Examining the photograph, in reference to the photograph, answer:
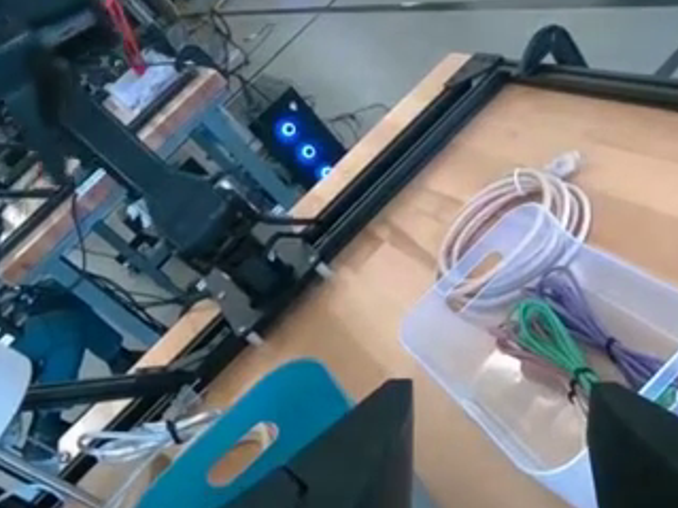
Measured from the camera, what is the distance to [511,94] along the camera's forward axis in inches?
31.42

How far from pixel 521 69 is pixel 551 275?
0.364 m

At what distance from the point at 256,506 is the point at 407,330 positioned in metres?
0.421

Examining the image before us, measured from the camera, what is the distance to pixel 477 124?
803mm

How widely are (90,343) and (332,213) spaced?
5.400ft

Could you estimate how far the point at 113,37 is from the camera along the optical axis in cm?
44.9

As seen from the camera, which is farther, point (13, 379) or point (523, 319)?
point (13, 379)

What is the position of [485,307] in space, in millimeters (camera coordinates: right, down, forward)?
(111, 40, 510)

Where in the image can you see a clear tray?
(594, 373)

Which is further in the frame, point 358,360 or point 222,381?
point 222,381

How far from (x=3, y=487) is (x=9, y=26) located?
1.565 ft

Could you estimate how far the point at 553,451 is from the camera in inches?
16.58

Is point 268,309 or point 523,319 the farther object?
point 268,309

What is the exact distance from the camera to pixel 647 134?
1.905 ft

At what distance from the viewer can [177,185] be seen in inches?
28.53

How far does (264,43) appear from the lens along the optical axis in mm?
4735

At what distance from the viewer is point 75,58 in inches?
17.47

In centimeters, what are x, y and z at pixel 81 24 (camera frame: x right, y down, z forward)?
(-14.3, -13.0, 42.4)
